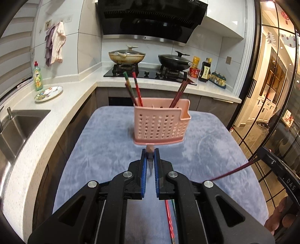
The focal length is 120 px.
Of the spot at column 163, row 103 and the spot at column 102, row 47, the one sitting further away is the spot at column 102, row 47.
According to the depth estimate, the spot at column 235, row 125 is 205.4 cm from the camera.
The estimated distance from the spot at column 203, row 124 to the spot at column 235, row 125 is 221.7 cm.
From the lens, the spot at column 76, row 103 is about 44.4 cm away.
